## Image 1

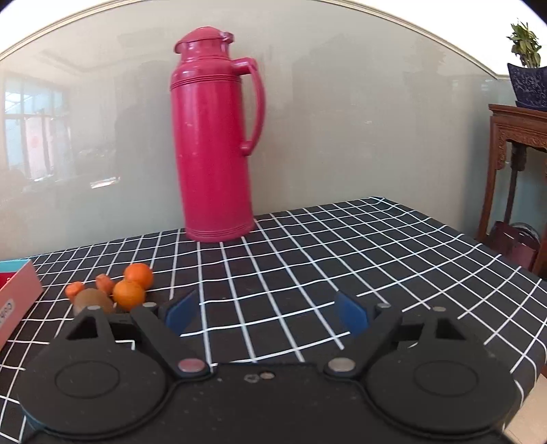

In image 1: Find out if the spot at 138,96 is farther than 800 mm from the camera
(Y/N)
N
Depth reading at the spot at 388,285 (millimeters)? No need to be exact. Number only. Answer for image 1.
282
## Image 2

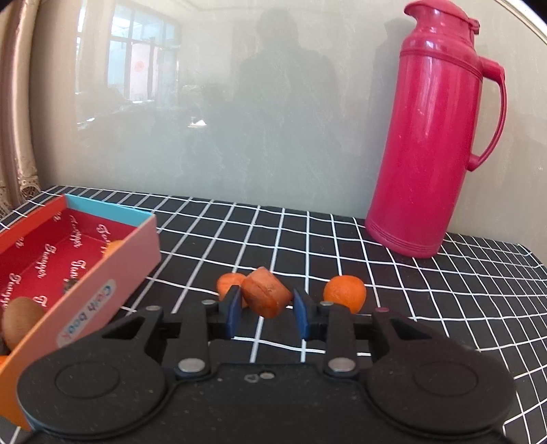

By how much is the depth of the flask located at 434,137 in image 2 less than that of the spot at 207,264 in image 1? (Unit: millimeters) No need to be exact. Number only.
107
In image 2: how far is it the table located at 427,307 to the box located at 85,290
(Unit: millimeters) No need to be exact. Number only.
324
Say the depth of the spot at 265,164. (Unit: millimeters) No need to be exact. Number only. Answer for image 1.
535
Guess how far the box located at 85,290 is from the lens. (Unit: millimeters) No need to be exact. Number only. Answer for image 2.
149
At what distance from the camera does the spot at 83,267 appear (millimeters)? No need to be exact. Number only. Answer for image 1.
358
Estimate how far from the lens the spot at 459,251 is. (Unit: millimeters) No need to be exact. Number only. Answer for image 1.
325
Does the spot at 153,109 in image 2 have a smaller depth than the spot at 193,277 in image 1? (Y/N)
N
